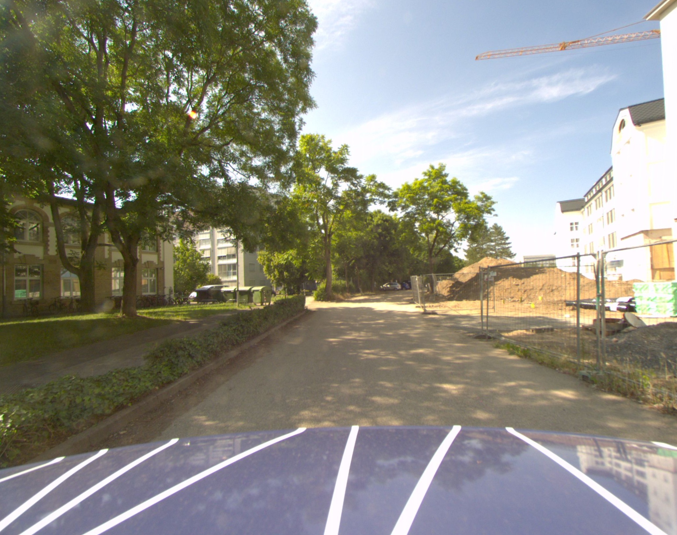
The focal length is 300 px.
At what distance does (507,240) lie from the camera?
74.9 metres

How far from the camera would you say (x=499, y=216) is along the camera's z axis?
77.3 ft

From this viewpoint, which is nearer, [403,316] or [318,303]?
[403,316]

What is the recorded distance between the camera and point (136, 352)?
7.43 metres

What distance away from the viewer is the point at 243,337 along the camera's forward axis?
300 inches

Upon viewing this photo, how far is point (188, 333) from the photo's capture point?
1000cm

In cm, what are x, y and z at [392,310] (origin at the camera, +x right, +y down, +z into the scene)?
(323, 255, 1739)

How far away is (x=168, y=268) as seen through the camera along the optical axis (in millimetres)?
27365

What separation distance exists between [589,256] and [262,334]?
7810 cm

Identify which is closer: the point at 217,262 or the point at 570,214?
the point at 217,262

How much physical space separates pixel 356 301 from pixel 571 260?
6784 cm

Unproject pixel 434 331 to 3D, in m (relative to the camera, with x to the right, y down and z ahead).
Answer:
(3.40, 2.24, 10.26)

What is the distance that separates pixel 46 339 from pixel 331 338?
8384 millimetres

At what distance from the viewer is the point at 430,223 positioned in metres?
24.2

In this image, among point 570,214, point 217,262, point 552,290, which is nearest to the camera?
point 552,290

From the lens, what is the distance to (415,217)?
2776 centimetres

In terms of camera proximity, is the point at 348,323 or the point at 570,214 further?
the point at 570,214

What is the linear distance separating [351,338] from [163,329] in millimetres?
7066

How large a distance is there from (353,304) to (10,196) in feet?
63.8

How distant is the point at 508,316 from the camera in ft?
45.1

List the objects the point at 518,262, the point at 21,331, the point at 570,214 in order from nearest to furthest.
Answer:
1. the point at 21,331
2. the point at 518,262
3. the point at 570,214

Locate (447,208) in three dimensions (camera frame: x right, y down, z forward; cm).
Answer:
(1002, -535, 2683)

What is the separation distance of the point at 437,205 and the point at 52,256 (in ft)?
94.8
